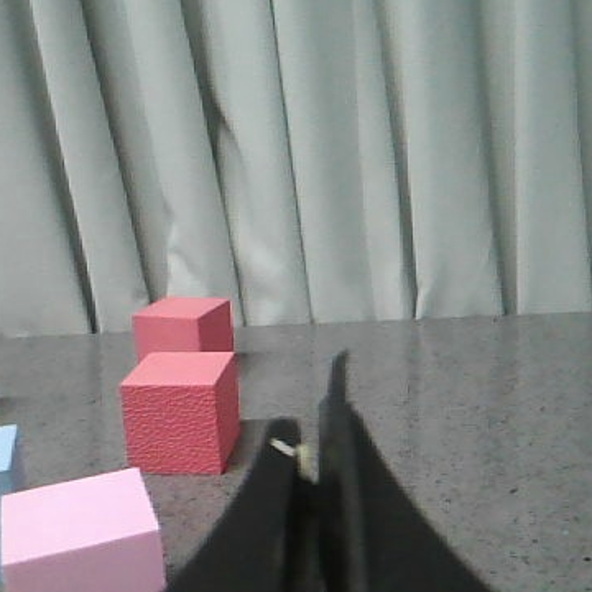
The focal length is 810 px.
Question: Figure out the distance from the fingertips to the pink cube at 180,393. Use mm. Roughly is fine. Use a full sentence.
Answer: The distance from the fingertips to the pink cube at 180,393 is 391 millimetres.

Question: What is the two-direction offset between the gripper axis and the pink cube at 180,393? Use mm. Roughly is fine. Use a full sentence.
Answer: The sideways and vertical offset from the gripper's axis to the pink cube at 180,393 is 80 millimetres to the left and 182 millimetres down.

